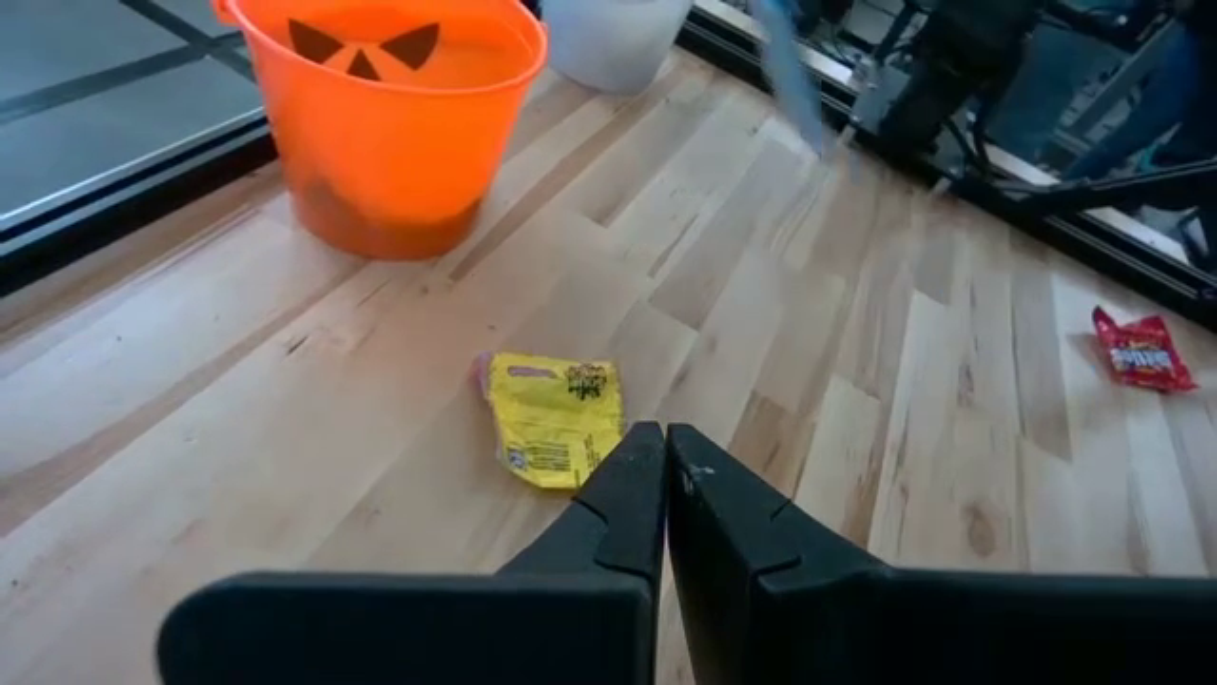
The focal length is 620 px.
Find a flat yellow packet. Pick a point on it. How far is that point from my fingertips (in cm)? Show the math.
Where the fingertips would meet: at (669, 455), depth ≈ 11.0 cm
Flat yellow packet: at (552, 415), depth ≈ 30.7 cm
Forward = object depth - fingertip depth = 30.7 - 11.0 = 19.7 cm
Right of the fingertips ≈ -4.0 cm
Down from the fingertips ≈ 1.5 cm
Total distance = √(forward² + right² + down²) = √(19.7² + (-4.0)² + 1.5²) = 20.2 cm
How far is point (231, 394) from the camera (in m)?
0.273
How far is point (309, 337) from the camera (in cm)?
30.3
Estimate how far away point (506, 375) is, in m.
0.308
